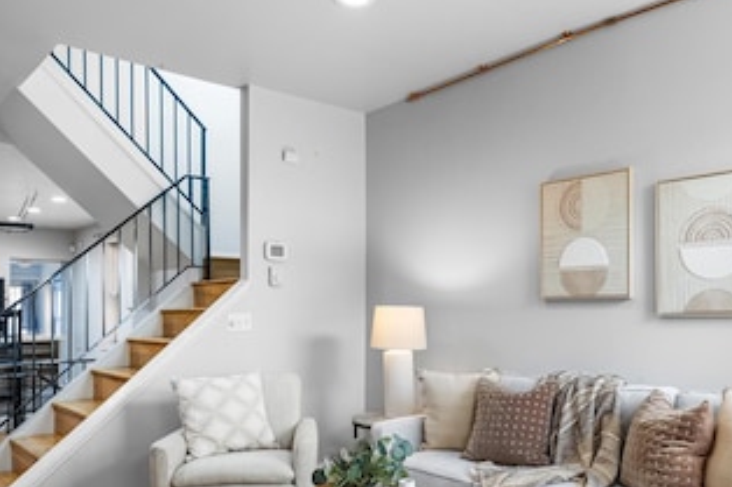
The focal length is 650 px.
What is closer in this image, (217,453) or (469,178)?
(217,453)

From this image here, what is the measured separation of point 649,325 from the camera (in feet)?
9.80

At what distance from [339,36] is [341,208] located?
1389 mm

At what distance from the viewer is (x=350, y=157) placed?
191 inches

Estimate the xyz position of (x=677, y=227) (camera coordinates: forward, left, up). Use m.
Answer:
(2.89, -1.45, 0.07)

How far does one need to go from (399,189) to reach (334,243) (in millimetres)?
601

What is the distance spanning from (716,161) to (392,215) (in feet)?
7.40

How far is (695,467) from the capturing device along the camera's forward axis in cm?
220

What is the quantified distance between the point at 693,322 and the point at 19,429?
4.04 m

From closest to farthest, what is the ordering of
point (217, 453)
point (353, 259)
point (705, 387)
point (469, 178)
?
1. point (705, 387)
2. point (217, 453)
3. point (469, 178)
4. point (353, 259)

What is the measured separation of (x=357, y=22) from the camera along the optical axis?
3484 millimetres

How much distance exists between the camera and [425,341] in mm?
3965

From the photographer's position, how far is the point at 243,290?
4.26m

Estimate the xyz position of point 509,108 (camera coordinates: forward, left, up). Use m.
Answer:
(3.83, -0.85, 0.77)

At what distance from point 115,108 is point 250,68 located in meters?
1.90

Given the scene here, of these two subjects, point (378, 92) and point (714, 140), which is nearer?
point (714, 140)

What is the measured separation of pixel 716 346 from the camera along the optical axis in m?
2.71

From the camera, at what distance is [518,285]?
144 inches

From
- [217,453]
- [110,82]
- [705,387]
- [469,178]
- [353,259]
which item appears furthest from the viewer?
[110,82]

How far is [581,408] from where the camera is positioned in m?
2.78

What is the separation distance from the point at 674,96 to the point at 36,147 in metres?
4.62

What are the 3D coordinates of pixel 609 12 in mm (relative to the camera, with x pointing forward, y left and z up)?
(3233, -1215, 1122)
